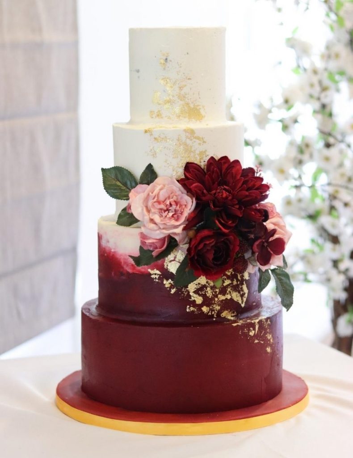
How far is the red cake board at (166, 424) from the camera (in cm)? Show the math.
Endpoints: (55, 404), (308, 402)
Actual span ≈ 36.7 cm
Span in pixels = √((308 - 55)² + (404 - 402)²) = 253 px
Focal length ≈ 1120 px
Distance = focal length × actual span / span in pixels = 1120 × 36.7 / 253 = 162.5 cm
